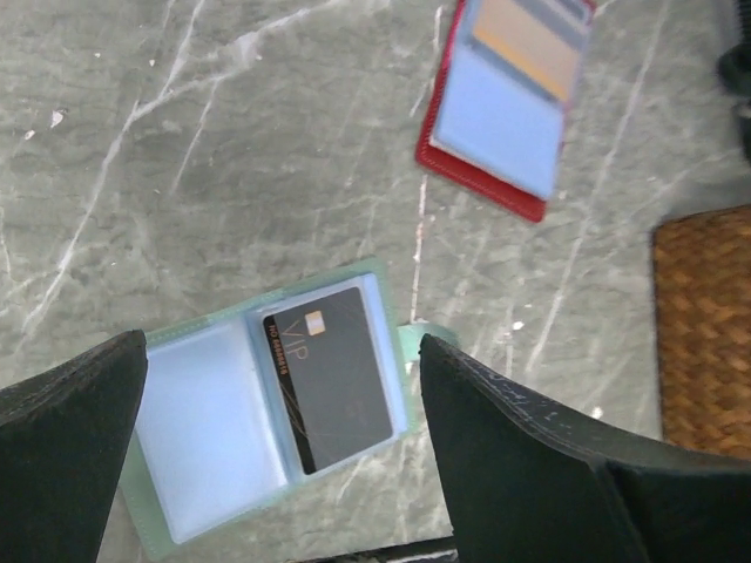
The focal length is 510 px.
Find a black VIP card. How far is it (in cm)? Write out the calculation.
Location: (319, 339)
Edge pixels: (310, 303), (352, 454)
Apparent span = √((352 - 310)² + (454 - 303)²) = 157 px
True span ≈ 8.4 cm
Distance = focal length × true span / apparent span = 510 × 8.4 / 157 = 27.3 cm
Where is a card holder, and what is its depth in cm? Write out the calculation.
Location: (277, 398)
Edge pixels: (231, 307), (315, 477)
Apparent span = √((315 - 231)² + (477 - 307)²) = 190 px
True span ≈ 9.7 cm
Distance = focal length × true span / apparent span = 510 × 9.7 / 190 = 26.0 cm
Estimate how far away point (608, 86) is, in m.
0.36
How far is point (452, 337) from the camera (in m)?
0.31
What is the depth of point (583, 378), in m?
0.36
